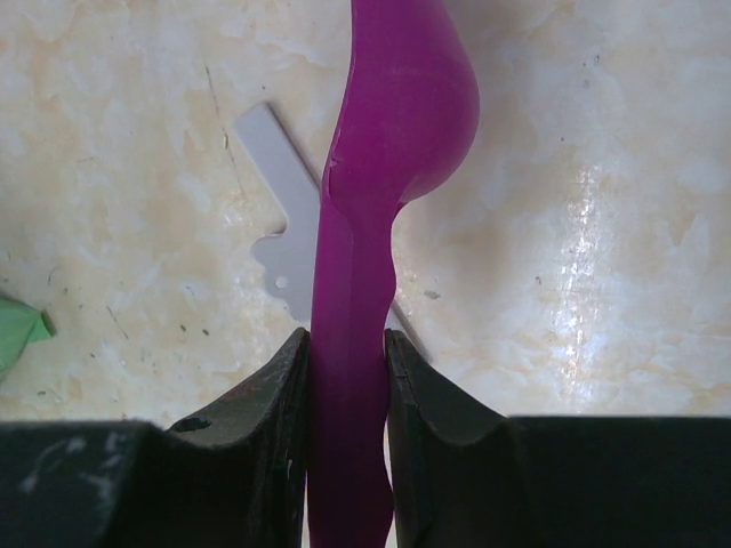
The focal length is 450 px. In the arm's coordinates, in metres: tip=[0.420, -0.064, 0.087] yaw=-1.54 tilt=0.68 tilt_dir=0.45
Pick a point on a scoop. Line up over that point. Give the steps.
Scoop: at (388, 148)
Spot straight below the gripper: (354, 338)
Error right in the image ≈ 0.008 m
Error up in the image ≈ 0.061 m
Image right, in the arm's axes = (cos(yaw), sin(yaw)) = (cos(-1.54), sin(-1.54)) = (0.031, -1.000)
Image up, in the arm's axes = (-sin(yaw), cos(yaw)) = (1.000, 0.031)
Move = error right × image right + error up × image up = 0.008 × (0.031, -1.000) + 0.061 × (1.000, 0.031) = (0.061, -0.006) m
Goal = tip + move = (0.420, -0.064) + (0.061, -0.006) = (0.481, -0.070) m
Distance to move = √(0.061² + (-0.006)²) = 0.061 m
Lined up before the move (within 0.02 m)? 0.061 ≥ 0.02, so no
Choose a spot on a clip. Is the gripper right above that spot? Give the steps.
Clip: at (299, 232)
Spot straight below the gripper: (354, 338)
Error right in the image ≈ -0.047 m
Error up in the image ≈ 0.023 m
Image right, in the arm's axes = (cos(yaw), sin(yaw)) = (cos(-1.54), sin(-1.54)) = (0.031, -1.000)
Image up, in the arm's axes = (-sin(yaw), cos(yaw)) = (1.000, 0.031)
Move = error right × image right + error up × image up = -0.047 × (0.031, -1.000) + 0.023 × (1.000, 0.031) = (0.022, 0.048) m
Goal = tip + move = (0.420, -0.064) + (0.022, 0.048) = (0.442, -0.016) m
Distance to move = √(0.022² + 0.048²) = 0.053 m
Lined up (within 0.02 m)? 0.053 ≥ 0.02, so no
